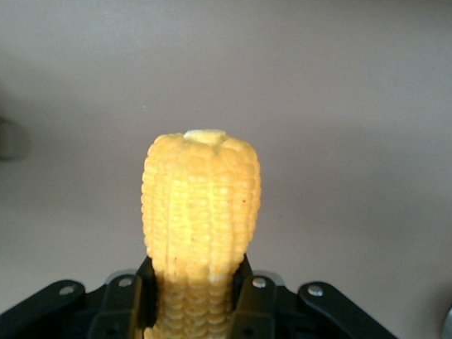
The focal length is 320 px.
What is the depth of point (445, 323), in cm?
53.3
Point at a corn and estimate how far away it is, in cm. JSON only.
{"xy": [200, 197], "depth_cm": 11.3}
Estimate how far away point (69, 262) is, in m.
0.572
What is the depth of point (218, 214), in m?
0.113
